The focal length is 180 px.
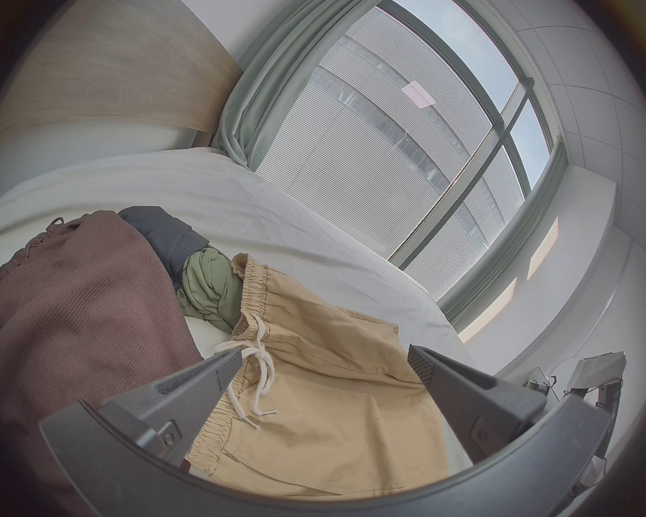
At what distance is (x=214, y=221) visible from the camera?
36.2 centimetres

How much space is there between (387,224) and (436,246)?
0.480 meters

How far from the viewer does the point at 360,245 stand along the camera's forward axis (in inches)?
44.68

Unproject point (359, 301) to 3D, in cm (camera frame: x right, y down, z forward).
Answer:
(10.8, 12.4, 50.6)

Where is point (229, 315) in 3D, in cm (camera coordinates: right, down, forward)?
(-12.1, 7.3, 20.8)

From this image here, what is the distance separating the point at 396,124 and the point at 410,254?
3.191 ft

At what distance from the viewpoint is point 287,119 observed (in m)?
0.927

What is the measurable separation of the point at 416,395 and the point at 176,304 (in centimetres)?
46.1

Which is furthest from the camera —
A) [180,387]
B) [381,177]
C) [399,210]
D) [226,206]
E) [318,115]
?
[399,210]

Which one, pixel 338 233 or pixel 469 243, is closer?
pixel 338 233

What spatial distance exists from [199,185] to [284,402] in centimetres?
57.2

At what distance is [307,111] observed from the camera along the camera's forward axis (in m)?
0.915

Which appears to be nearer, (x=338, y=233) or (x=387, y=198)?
(x=338, y=233)

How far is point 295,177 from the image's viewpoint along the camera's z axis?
44.01 inches

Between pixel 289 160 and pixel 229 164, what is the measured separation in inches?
16.27

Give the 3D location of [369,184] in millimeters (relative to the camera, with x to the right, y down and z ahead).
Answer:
(330, -527, 1189)

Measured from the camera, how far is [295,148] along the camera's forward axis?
102.5 cm

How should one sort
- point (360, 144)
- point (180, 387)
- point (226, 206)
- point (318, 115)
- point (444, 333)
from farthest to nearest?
point (360, 144)
point (318, 115)
point (444, 333)
point (226, 206)
point (180, 387)

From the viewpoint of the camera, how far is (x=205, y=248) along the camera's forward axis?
0.239 meters

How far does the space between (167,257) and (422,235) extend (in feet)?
5.021

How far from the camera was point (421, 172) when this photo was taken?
117.6 centimetres

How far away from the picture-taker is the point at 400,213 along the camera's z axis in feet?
4.346

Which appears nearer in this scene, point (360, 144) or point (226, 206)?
point (226, 206)
